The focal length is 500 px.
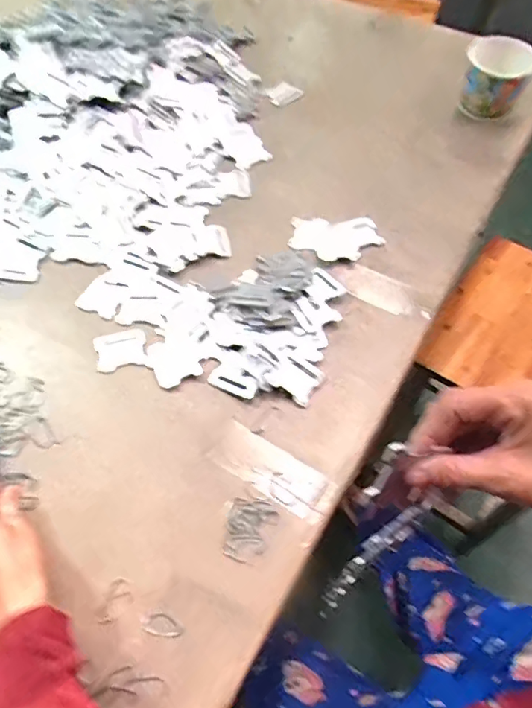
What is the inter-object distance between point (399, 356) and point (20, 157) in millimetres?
551

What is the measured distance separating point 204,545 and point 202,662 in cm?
9.0

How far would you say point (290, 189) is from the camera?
698 mm

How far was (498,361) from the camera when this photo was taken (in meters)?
0.722

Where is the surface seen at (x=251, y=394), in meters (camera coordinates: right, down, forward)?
(-0.015, 0.042, 0.515)

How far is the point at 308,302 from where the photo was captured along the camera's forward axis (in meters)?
0.568

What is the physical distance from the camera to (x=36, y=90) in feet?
2.176

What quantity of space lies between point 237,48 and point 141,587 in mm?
799

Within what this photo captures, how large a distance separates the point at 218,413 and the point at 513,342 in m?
0.475

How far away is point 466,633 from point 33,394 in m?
0.545

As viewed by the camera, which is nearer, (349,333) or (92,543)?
(92,543)

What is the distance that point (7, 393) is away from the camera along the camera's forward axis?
526 mm

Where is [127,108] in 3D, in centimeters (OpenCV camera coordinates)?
(-18.9, -33.5, 67.8)

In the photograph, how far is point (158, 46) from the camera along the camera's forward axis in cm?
75.2

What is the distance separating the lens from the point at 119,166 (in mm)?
657

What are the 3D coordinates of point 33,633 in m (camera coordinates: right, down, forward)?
(-0.156, 0.189, 0.336)

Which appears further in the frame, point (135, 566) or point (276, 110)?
point (276, 110)

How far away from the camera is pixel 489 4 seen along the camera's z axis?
55.51 inches

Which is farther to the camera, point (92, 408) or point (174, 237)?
point (174, 237)

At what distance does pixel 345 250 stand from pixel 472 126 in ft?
1.020

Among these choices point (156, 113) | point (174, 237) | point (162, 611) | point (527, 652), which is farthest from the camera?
point (156, 113)

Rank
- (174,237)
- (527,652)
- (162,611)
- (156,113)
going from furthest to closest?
(156,113) > (174,237) > (527,652) > (162,611)

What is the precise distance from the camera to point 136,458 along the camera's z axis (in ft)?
1.619
